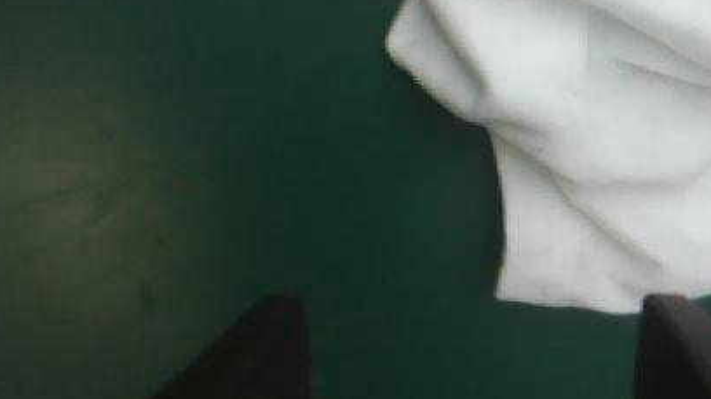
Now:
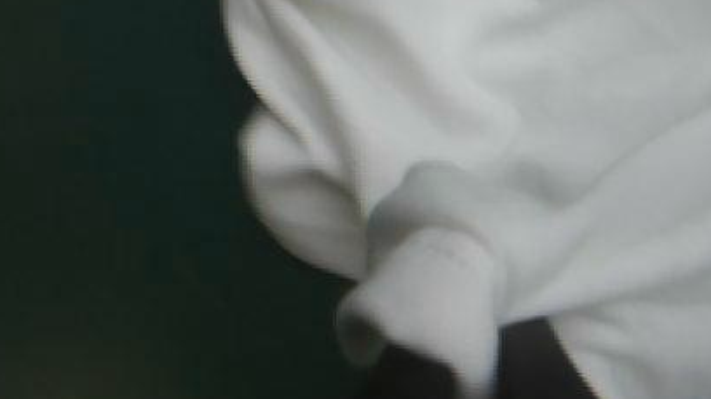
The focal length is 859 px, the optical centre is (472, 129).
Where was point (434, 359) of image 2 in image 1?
on the gripper
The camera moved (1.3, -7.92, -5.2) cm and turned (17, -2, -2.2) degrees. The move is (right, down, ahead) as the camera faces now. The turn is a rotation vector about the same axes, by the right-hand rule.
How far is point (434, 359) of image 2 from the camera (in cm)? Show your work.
Same point in image 1: it moves with the camera, so can't triangulate
Depth by eye ~ 9.6 cm
